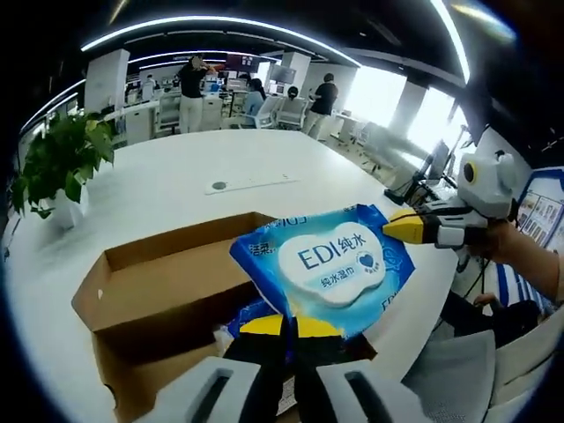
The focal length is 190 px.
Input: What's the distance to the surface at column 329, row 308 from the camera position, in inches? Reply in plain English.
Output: Seen from the camera, the surface at column 329, row 308 lies at a depth of 4.8 in.
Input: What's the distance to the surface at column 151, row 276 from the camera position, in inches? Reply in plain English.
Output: Seen from the camera, the surface at column 151, row 276 lies at a depth of 7.9 in.
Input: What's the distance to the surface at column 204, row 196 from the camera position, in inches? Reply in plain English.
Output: Seen from the camera, the surface at column 204, row 196 lies at a depth of 16.6 in.
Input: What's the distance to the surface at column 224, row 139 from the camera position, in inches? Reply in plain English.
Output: Seen from the camera, the surface at column 224, row 139 lies at a depth of 29.1 in.
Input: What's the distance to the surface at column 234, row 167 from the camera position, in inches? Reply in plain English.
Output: Seen from the camera, the surface at column 234, row 167 lies at a depth of 21.9 in.
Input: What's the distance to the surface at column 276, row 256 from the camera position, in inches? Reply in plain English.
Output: Seen from the camera, the surface at column 276, row 256 lies at a depth of 5.4 in.
